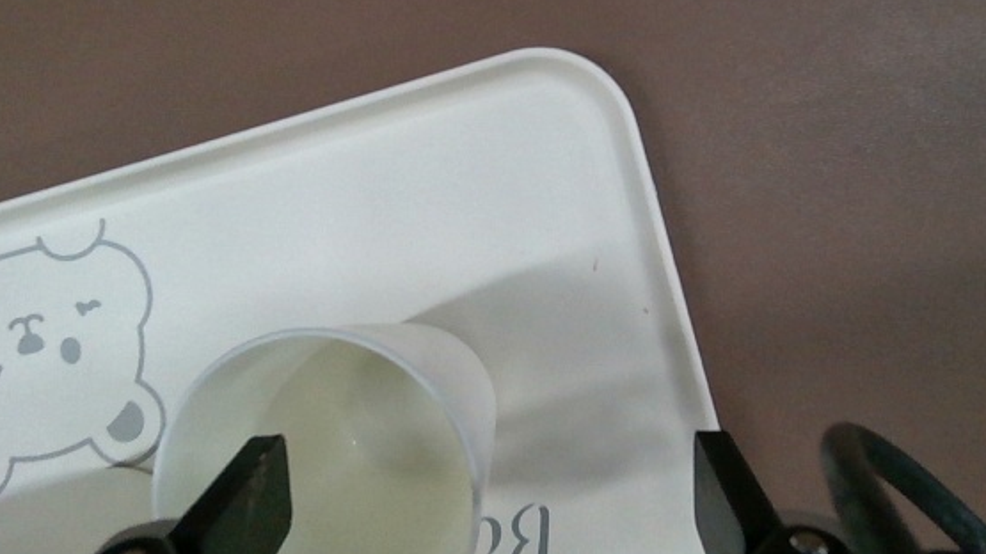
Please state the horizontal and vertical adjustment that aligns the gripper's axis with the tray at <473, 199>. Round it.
Left: 1 centimeter, up: 5 centimeters.
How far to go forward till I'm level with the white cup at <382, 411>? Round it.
Approx. 7 centimeters.
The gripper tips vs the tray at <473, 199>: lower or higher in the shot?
The gripper tips are lower in the shot.
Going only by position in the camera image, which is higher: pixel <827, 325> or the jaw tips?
Pixel <827, 325> is higher in the camera image.
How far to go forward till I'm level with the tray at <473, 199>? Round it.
Approx. 8 centimeters.
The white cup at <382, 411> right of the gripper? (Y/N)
N.
